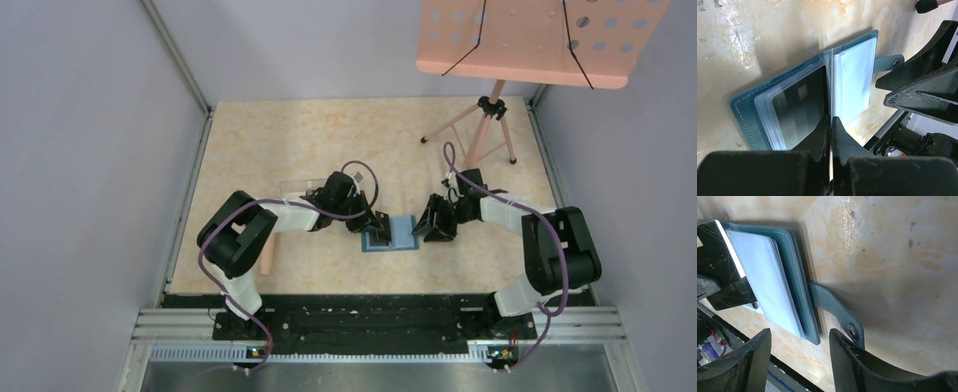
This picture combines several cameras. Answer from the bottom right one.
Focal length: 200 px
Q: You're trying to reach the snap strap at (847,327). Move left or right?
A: My answer: right.
